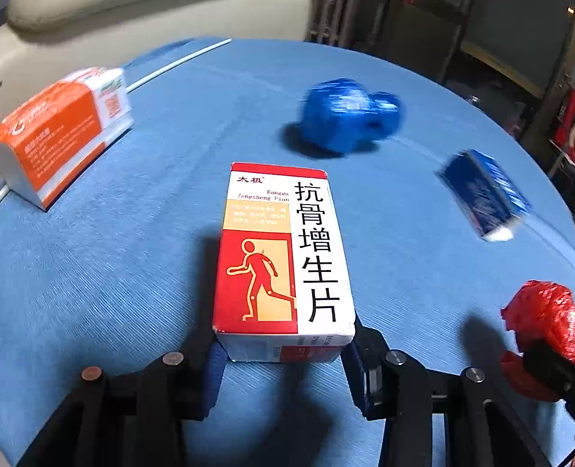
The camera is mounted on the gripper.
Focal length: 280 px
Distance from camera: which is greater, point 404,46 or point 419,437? point 404,46
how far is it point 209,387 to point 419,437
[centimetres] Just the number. 6.1
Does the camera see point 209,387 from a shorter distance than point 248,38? Yes
